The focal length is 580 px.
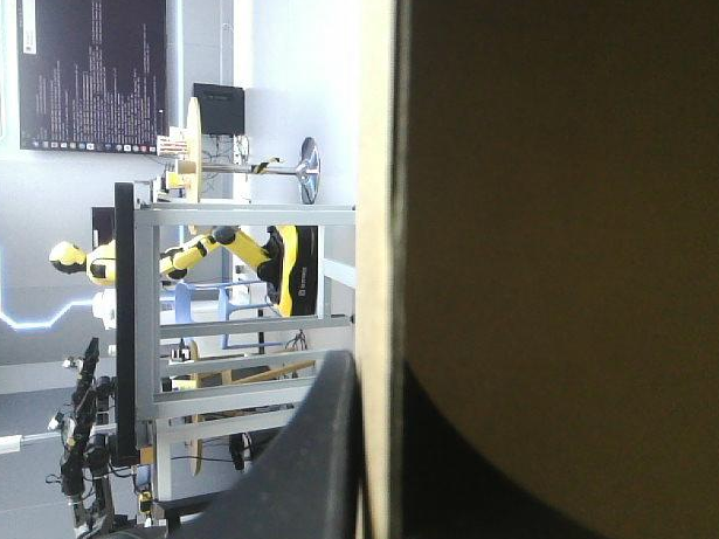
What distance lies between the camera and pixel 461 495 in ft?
0.226

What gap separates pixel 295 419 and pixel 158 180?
3.531 metres

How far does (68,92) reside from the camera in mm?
4719

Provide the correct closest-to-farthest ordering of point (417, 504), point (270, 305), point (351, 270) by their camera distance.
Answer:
1. point (417, 504)
2. point (351, 270)
3. point (270, 305)

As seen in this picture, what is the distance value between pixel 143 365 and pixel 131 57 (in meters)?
4.129

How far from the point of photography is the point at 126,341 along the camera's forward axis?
1.494m

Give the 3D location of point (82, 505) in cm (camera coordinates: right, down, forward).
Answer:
(-75.8, 64.5, 163.6)

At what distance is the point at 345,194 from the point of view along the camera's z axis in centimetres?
273.8

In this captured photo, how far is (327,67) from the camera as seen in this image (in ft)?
9.560

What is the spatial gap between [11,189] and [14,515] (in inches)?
98.19

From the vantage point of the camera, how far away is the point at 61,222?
4.726m

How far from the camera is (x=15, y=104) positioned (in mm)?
4602

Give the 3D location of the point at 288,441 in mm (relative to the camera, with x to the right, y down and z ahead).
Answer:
(-10, 24, 83)

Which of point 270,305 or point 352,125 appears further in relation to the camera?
point 270,305

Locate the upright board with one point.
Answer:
[550,220]

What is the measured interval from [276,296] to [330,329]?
1.462 ft

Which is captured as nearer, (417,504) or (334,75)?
(417,504)

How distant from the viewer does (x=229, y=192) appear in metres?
5.182
